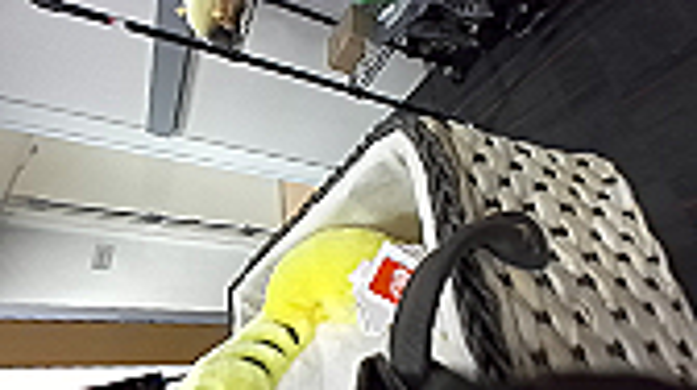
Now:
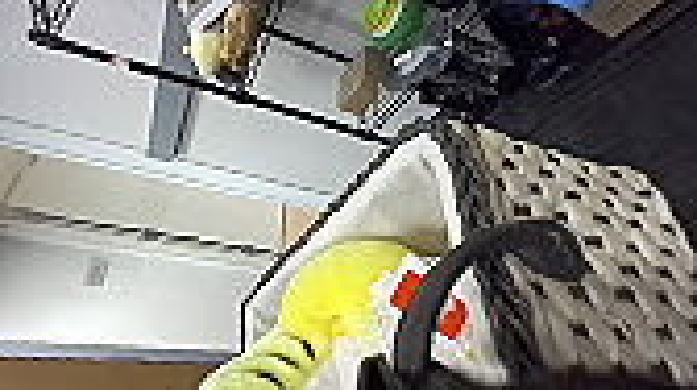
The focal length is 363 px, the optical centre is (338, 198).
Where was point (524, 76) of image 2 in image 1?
[504, 24]
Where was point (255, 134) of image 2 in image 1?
[250, 106]
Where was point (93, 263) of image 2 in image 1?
[97, 249]
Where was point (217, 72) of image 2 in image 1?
[211, 33]
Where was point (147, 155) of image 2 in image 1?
[145, 131]
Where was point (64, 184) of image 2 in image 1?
[65, 171]
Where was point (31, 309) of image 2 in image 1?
[40, 293]
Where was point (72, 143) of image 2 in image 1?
[73, 122]
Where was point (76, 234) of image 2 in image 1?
[80, 221]
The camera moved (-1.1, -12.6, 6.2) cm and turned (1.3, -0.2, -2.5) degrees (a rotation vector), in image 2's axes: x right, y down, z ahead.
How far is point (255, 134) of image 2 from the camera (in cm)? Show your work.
Same point in image 1: (250, 106)
Lens distortion: small
With the camera's turn undone = (250, 106) rotated by (-1.3, 0.2, 2.5) degrees = (256, 111)
Shift in y = 111 - 134 = -23 px
Pixels from centre = 111 - 198 = -87 px
Depth = (focal length * move down - pixels from centre * move ahead) / shift = (363 * (-12.6) - (-87) * 6.2) / (-23) = (-4573.8 - (-539.4)) / (-23) = -4034.4 / (-23) = 175.4 cm
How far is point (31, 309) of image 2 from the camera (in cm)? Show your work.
Same point in image 1: (40, 293)
Lens distortion: small
With the camera's turn undone = (40, 293) rotated by (-1.3, 0.2, 2.5) degrees = (36, 288)
Shift in y = 288 - 309 = -21 px
Pixels from centre = 288 - 198 = 90 px
Depth = (focal length * move down - pixels from centre * move ahead) / shift = (363 * (-12.6) - 90 * 6.2) / (-21) = (-4573.8 - 558) / (-21) = -5131.8 / (-21) = 244.4 cm
